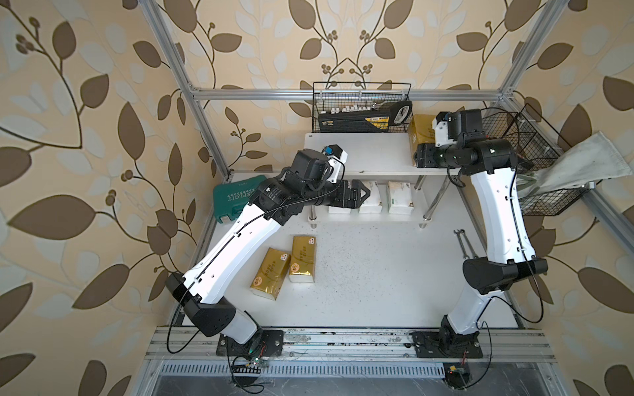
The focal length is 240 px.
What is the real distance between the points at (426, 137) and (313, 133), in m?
0.381
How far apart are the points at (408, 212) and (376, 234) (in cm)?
15.7
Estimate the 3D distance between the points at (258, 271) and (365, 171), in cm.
50.1
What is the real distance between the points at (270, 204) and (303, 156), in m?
0.111
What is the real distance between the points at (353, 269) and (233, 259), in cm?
58.8
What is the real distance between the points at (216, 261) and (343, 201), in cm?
28.3
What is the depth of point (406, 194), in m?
0.992
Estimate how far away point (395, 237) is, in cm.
99.8
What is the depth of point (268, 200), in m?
0.441
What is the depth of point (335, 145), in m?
0.579
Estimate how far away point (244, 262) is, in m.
0.441
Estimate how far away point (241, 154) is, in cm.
119.4
